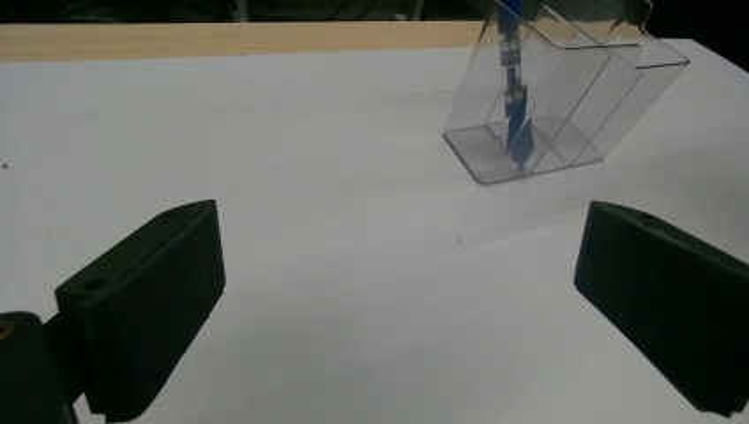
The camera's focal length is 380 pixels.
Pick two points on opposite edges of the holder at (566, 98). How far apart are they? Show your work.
Real size ≈ 13.1 cm
Edges: (458, 92), (661, 92)
Apparent size = 661 - 458 = 203 px
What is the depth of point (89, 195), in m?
0.209
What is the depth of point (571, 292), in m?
0.221
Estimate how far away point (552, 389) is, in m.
0.183
